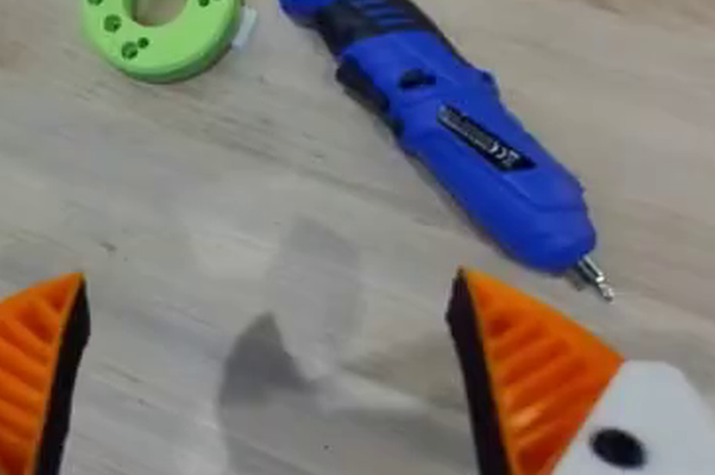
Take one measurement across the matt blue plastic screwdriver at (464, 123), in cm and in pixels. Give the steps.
Real size ≈ 5.0 cm
Endpoints: (422, 164), (498, 90)
Size in pixels = √((498 − 422)² + (164 − 90)²) = 106 px
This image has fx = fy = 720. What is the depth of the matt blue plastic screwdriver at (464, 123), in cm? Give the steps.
Distance = focal length × real size ÷ size in pixels = 720 × 5.0 ÷ 106 = 34.0 cm
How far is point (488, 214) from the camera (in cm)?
34.2
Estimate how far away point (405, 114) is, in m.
0.350
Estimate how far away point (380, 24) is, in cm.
35.3
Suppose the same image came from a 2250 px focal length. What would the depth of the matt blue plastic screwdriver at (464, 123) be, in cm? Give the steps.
Distance = focal length × real size ÷ size in pixels = 2250 × 5.0 ÷ 106 = 106.1 cm
